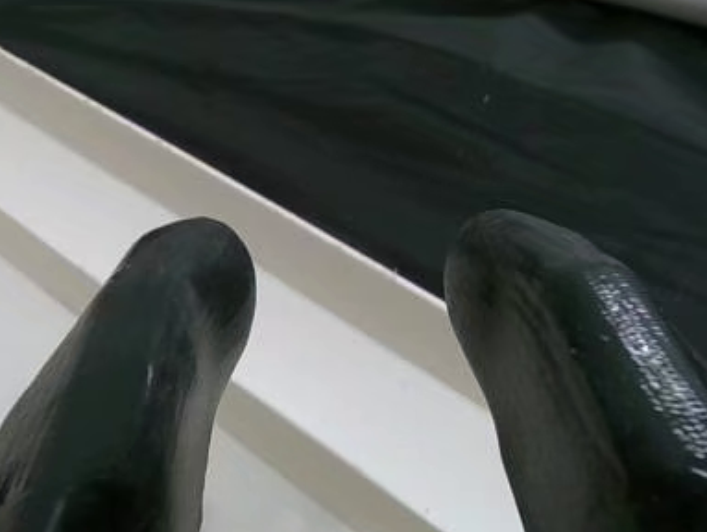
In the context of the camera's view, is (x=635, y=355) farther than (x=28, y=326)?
No

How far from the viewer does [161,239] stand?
0.290 ft

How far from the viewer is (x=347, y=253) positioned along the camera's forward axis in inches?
9.02

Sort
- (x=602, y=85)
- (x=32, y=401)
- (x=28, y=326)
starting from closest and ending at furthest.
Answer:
1. (x=32, y=401)
2. (x=28, y=326)
3. (x=602, y=85)

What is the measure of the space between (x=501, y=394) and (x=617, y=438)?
0.026 meters

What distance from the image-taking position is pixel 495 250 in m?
0.085

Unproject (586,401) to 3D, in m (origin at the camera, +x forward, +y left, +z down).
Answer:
(0.066, -0.019, 0.011)

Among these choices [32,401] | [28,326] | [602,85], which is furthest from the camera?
[602,85]

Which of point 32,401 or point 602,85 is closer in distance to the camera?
point 32,401

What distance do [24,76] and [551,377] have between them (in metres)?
0.286

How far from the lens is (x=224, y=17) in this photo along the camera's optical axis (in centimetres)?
38.7

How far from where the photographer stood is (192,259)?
0.084 metres

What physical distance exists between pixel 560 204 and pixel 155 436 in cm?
25.0

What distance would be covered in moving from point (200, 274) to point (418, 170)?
8.98 inches

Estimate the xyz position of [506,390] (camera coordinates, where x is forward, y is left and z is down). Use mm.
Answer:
(85, -17, 14)

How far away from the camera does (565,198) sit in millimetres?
290

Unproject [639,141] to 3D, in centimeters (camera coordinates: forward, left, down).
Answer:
(31.3, -11.7, -5.1)

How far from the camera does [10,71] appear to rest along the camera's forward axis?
299 millimetres

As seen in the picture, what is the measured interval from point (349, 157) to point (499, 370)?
22.8 centimetres

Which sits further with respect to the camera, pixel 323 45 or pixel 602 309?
pixel 323 45

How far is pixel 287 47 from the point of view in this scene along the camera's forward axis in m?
0.365

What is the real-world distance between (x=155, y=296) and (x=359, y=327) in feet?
0.540

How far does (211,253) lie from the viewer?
87 millimetres
